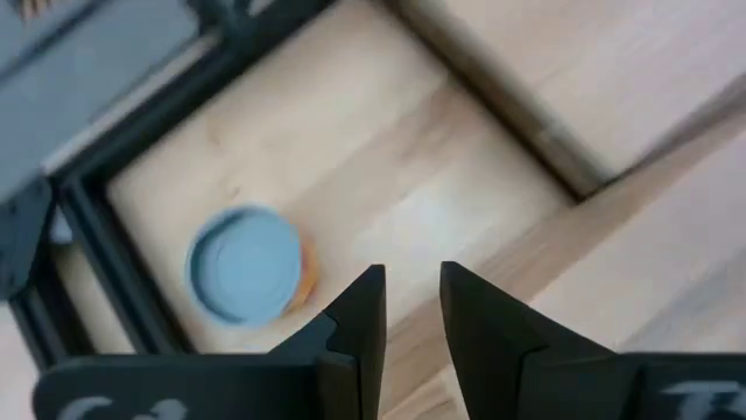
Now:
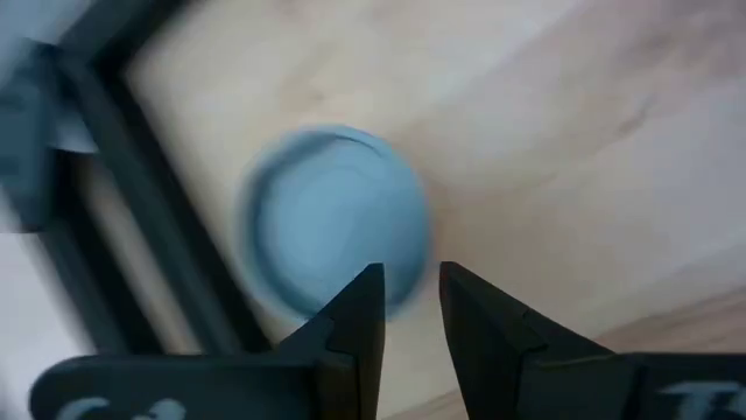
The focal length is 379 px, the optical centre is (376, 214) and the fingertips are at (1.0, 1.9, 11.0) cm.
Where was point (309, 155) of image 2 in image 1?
[231, 226]
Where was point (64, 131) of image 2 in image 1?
[53, 230]
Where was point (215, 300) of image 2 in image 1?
[163, 329]
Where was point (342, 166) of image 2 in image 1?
[252, 230]
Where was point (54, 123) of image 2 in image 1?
[47, 225]
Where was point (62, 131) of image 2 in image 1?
[51, 230]
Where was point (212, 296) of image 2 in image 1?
[161, 327]
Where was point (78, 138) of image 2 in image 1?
[63, 234]
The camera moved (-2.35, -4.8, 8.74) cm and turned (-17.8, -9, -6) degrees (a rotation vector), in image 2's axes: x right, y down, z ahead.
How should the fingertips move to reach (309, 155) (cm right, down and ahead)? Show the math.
In image 1: (231, 226)
Lens distortion: small
With the camera's turn undone = (231, 226) rotated by (17.8, 9, 6) degrees = (297, 95)
Shift in y = 95 - 155 = -60 px
Pixels from centre = 95 - 214 = -119 px
Depth = (focal length * move down - pixels from centre * move ahead) / shift = (379 * (-4.8) - (-119) * 8.74) / (-60) = (-1819.2 - (-1040.06)) / (-60) = -779.14 / (-60) = 13.0 cm
Right of the camera = (x - centre x) * depth / focal length = (309 - 376) * 13.0 / 379 = -2.3 cm
Down from the camera = (y - centre y) * depth / focal length = (155 - 214) * 13.0 / 379 = -2.0 cm
From the fingertips = (right, down, depth) - fingertips = (-2.3, -2.0, 13.0) - (1.0, 1.9, 11.0) = (-3.3, -3.9, 2.0) cm
Between the fingers? no
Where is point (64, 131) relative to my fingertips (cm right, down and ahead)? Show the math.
In image 1: (53, 230)
Lens distortion: small
With the camera's turn undone = (53, 230) rotated by (17.8, 9, 6) degrees = (139, 85)
Shift in x = 139 - 64 = 75 px
Pixels from centre = 139 - 376 = -237 px
Depth = (focal length * move right - pixels from centre * move ahead) / shift = (379 * (-2.35) - (-237) * 8.74) / 75 = (-890.65 - (-2071.38)) / 75 = 1180.73 / 75 = 15.7 cm
Right of the camera: about -13.1 cm
Down from the camera: about -3.5 cm
From the fingertips = (right, down, depth) - fingertips = (-13.1, -3.5, 15.7) - (1.0, 1.9, 11.0) = (-14.1, -5.4, 4.7) cm
Between the fingers? no
